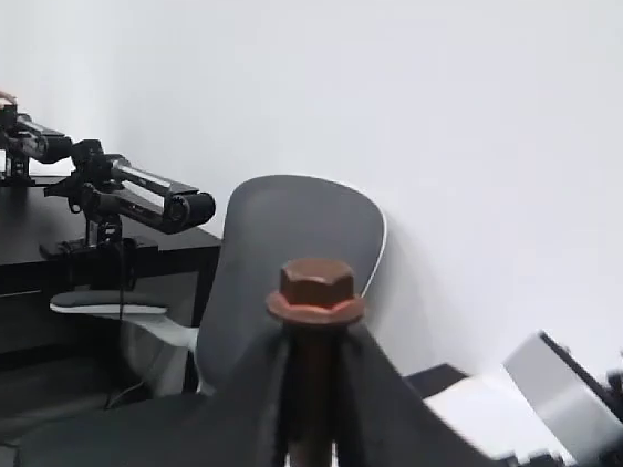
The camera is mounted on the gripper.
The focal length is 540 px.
When you look at this picture and think about how far things are from the camera, which would you say is nearer, pixel x=134, y=232 or pixel x=303, y=177? Answer: pixel x=303, y=177
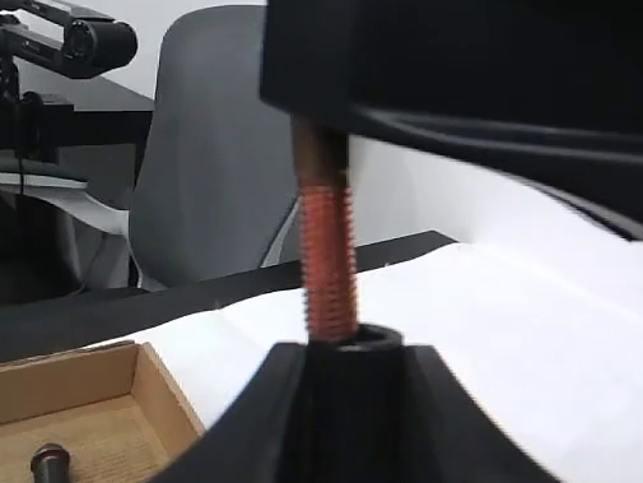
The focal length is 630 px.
When you look at this picture and think about how far things are from the camera, which would you say is nearer, the cardboard box located at x=27, y=381 or pixel x=22, y=10? Answer: the cardboard box located at x=27, y=381
